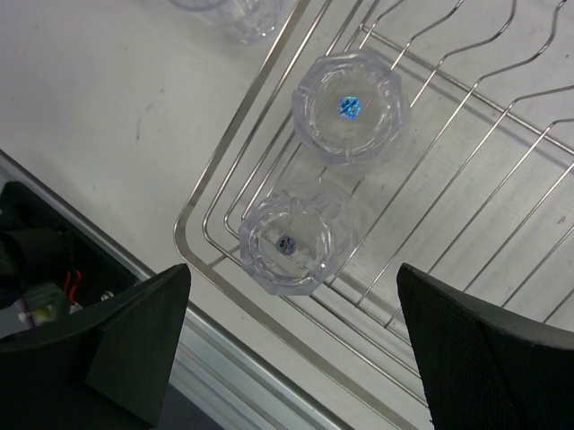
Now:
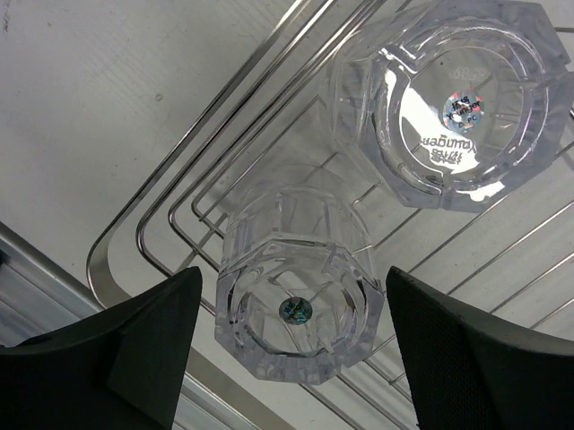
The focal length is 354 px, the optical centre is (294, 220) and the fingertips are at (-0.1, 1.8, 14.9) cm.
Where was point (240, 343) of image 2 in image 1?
[256, 270]
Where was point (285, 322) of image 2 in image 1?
[282, 254]
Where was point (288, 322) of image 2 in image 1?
[283, 253]
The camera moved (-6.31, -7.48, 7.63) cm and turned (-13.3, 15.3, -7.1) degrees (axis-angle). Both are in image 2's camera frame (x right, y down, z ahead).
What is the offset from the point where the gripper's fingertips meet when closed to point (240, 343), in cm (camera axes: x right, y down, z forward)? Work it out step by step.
Same point in image 1: (256, 270)
Lens distortion: small
Corrected for the turn = (256, 270) rotated by (13.3, -15.3, 7.1) degrees = (154, 176)
Disparity in y = 176 − 343 = -167 px
Pixels from centre = 176 − 220 = -44 px
Depth = (focal length × move down − pixels from centre × move ahead) / disparity = (354 × (-7.48) − (-44) × 7.63) / (-167) = (-2647.92 − (-335.72)) / (-167) = -2312.2 / (-167) = 13.8 cm
Right of the camera = (x − centre x) × depth / focal length = (240 − 294) × 13.8 / 354 = -2.1 cm
Down from the camera = (y − centre y) × depth / focal length = (343 − 220) × 13.8 / 354 = 4.8 cm
From the fingertips = (right, down, depth) − fingertips = (-2.1, 4.8, 13.8) − (-0.1, 1.8, 14.9) = (-2.0, 3.0, -1.1) cm
Between the fingers? maybe
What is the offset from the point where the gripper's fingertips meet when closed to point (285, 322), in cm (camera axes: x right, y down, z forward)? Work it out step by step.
Same point in image 1: (282, 254)
Lens distortion: small
Corrected for the turn = (282, 254) rotated by (13.3, -15.3, 7.1) degrees = (184, 163)
Disparity in y = 163 − 322 = -159 px
Pixels from centre = 163 − 220 = -57 px
Depth = (focal length × move down − pixels from centre × move ahead) / disparity = (354 × (-7.48) − (-57) × 7.63) / (-159) = (-2647.92 − (-434.91)) / (-159) = -2213.01 / (-159) = 13.9 cm
Right of the camera = (x − centre x) × depth / focal length = (285 − 294) × 13.9 / 354 = -0.4 cm
Down from the camera = (y − centre y) × depth / focal length = (322 − 220) × 13.9 / 354 = 4.0 cm
From the fingertips = (right, down, depth) − fingertips = (-0.4, 4.0, 13.9) − (-0.1, 1.8, 14.9) = (-0.3, 2.2, -1.0) cm
Between the fingers? yes
